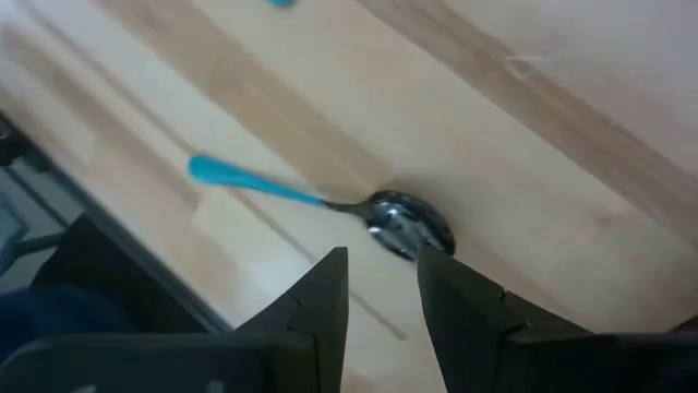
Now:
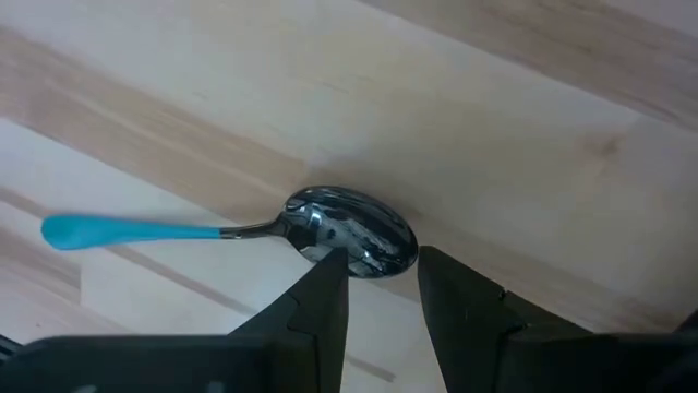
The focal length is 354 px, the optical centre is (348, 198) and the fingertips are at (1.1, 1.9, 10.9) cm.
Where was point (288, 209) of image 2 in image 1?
[376, 201]
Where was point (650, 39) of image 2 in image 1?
[646, 158]
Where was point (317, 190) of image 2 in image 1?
[400, 196]
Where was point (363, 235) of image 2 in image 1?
[424, 235]
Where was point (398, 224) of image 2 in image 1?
[446, 230]
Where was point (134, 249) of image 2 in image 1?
[245, 194]
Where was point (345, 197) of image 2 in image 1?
[418, 206]
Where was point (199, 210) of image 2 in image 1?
[303, 180]
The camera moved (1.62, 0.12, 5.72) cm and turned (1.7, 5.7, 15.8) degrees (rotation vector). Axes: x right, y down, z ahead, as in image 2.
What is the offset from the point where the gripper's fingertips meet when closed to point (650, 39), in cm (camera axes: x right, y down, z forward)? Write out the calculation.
Match in image 1: (646, 158)
Lens distortion: small
With the camera's turn undone = (646, 158) rotated by (-1.7, -5.7, -15.8) degrees = (571, 102)
Shift in x = 571 − 650 = -79 px
Pixels from centre = 571 − 348 = 223 px
Depth = (focal length × move right − pixels from centre × move ahead) ÷ shift = (354 × 1.62 − 223 × 5.72) ÷ (-79) = (573.48 − 1275.56) ÷ (-79) = -702.08 ÷ (-79) = 8.9 cm
Right of the camera = (x − centre x) × depth ÷ focal length = (650 − 348) × 8.9 ÷ 354 = 7.6 cm
Down from the camera = (y − centre y) × depth ÷ focal length = (39 − 198) × 8.9 ÷ 354 = -4.0 cm
From the fingertips = (right, down, depth) − fingertips = (7.6, -4.0, 8.9) − (1.1, 1.9, 10.9) = (6.5, -5.9, -2.0) cm
Between the fingers? no
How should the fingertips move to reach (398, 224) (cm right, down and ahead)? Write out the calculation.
Match in image 1: (446, 230)
Lens distortion: small, but the parallax is too slight for a reliable depth
Depth by eye ≈ 12.1 cm
Right of the camera = (x − centre x) × depth ÷ focal length = (398 − 348) × 12.1 ÷ 354 = 1.7 cm
Down from the camera = (y − centre y) × depth ÷ focal length = (224 − 198) × 12.1 ÷ 354 = 0.9 cm
From the fingertips = (right, down, depth) − fingertips = (1.7, 0.9, 12.1) − (1.1, 1.9, 10.9) = (0.6, -1.0, 1.2) cm
Between the fingers? maybe
